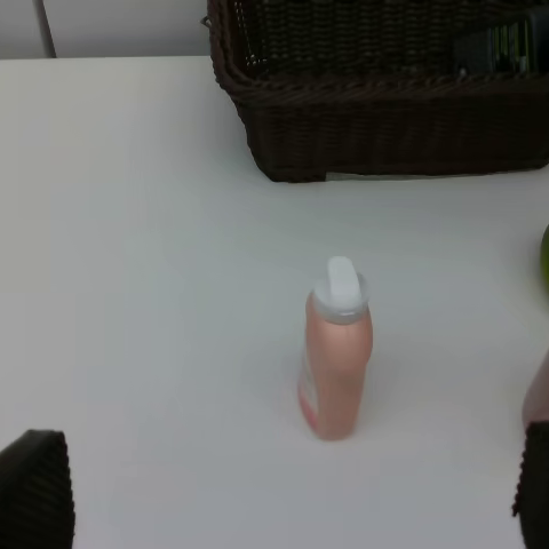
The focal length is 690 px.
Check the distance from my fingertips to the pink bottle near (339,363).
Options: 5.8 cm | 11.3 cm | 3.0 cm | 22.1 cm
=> 22.1 cm
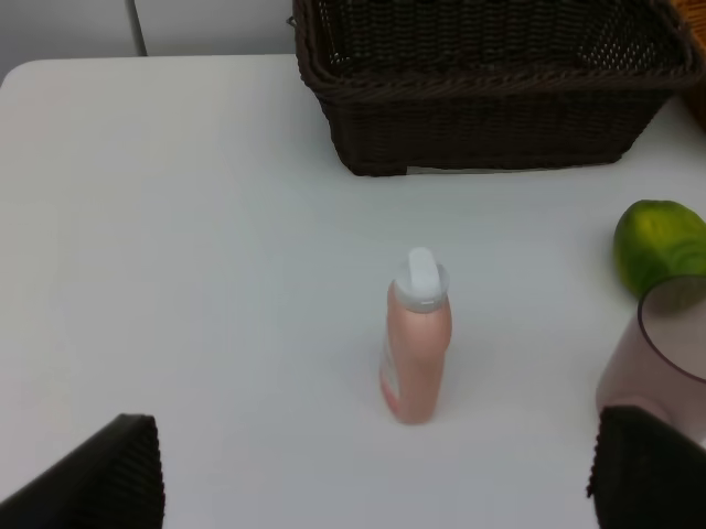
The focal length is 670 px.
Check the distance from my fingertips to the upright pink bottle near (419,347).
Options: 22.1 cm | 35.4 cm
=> 22.1 cm
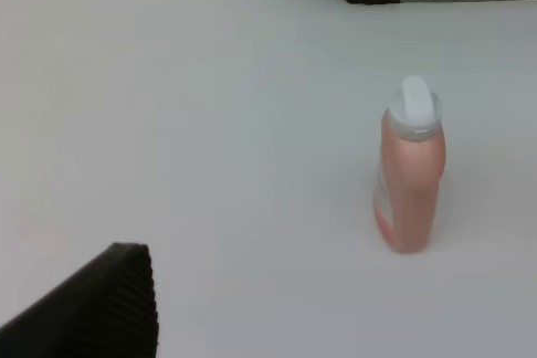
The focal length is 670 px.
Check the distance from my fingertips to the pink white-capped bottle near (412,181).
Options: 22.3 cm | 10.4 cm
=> 22.3 cm
